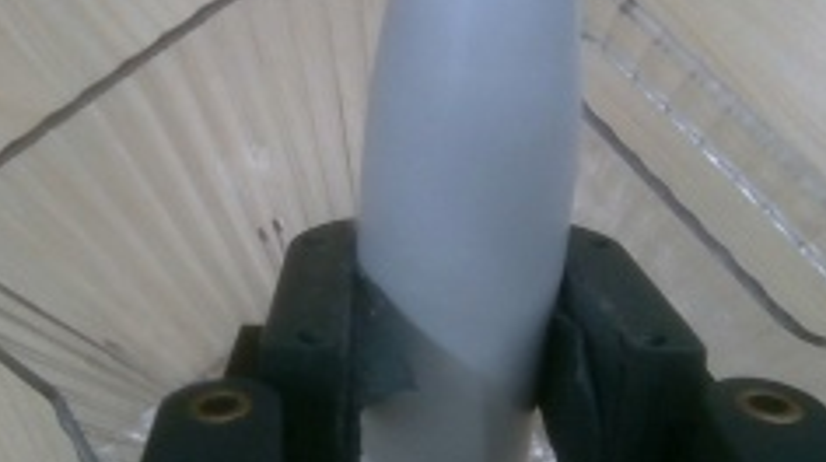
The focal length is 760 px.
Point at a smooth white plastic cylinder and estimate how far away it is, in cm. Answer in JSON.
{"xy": [474, 106], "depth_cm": 7.6}
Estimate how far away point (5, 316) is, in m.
0.201
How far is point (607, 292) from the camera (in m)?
0.082
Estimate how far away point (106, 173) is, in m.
0.217
